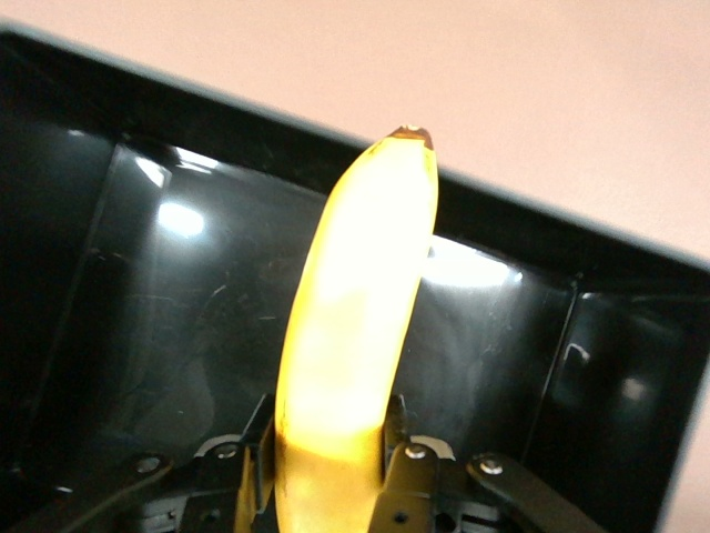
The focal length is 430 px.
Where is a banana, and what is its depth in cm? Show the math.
Location: (351, 311)
Edge pixels: (290, 318), (403, 341)
Size in pixels = √((403 - 290)² + (341 - 318)²) = 115 px
Actual size ≈ 3.4 cm
Distance from the camera = focal length × actual size / size in pixels = 430 × 3.4 / 115 = 12.7 cm
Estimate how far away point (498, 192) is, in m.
0.17
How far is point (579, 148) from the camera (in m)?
0.27
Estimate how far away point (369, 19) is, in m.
0.26
